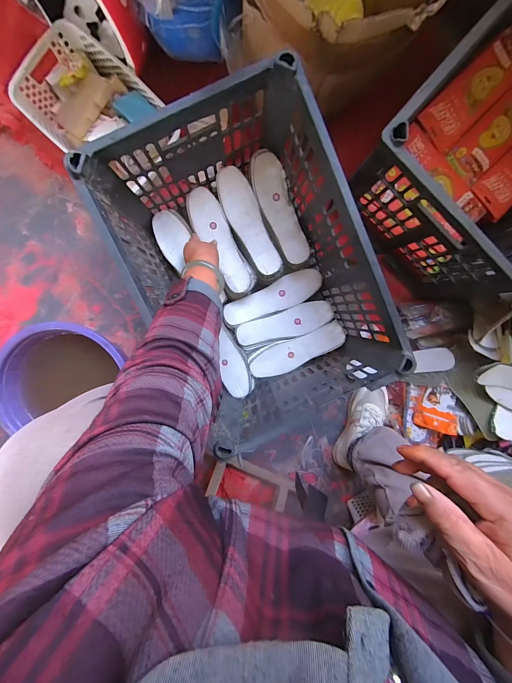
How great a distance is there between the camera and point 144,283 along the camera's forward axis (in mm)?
408

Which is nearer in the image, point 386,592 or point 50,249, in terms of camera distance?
point 386,592

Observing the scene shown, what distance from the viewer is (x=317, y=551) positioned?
0.209m

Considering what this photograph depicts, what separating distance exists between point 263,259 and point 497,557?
51.9 centimetres

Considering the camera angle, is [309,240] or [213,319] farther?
[309,240]

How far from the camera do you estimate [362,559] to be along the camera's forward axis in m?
0.232

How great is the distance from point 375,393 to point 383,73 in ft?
2.558

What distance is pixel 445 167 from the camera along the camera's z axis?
0.569m

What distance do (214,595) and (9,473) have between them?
0.193m

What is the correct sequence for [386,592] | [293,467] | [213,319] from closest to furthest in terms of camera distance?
1. [386,592]
2. [213,319]
3. [293,467]

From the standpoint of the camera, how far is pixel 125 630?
4.16 inches

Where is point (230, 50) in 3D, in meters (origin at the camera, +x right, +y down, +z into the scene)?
(-0.045, -0.516, 0.470)

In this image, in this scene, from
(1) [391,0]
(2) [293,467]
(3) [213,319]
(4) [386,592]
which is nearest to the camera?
(4) [386,592]

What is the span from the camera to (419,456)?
219 mm

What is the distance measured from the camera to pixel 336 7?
39.0 centimetres

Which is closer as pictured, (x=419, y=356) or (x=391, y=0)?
(x=391, y=0)

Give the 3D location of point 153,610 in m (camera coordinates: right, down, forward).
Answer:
(-0.046, 0.121, 0.119)

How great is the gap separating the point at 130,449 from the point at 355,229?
0.389 meters

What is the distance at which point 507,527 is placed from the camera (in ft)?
0.574

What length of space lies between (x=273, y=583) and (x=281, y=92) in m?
0.592

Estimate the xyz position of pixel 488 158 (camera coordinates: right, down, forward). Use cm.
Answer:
(50.2, -39.5, 57.1)

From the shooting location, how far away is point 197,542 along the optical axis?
15.7 centimetres

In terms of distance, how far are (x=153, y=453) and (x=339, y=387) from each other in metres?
0.331
